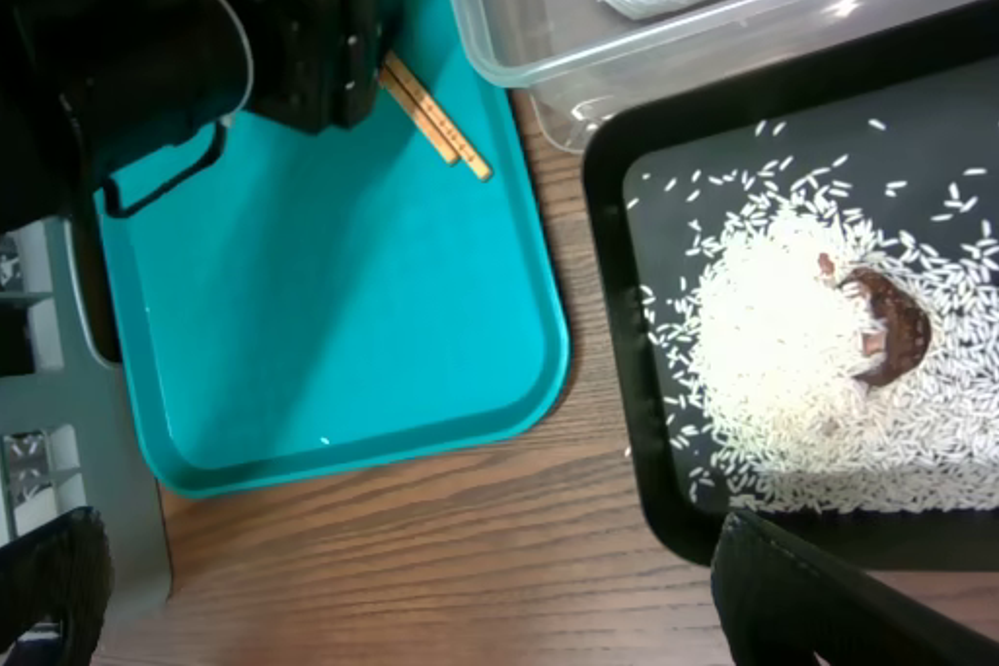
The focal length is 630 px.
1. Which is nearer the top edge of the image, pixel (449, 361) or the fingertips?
Pixel (449, 361).
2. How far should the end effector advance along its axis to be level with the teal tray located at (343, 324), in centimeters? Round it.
26 cm.
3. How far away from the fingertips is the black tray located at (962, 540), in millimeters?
253 mm.
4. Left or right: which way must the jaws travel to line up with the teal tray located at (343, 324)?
Left.
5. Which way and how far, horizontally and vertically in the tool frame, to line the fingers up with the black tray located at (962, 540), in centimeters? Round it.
21 cm to the right, 10 cm down.
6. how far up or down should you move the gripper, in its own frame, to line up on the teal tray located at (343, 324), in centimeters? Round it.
9 cm down.
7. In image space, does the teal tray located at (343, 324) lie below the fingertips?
No.
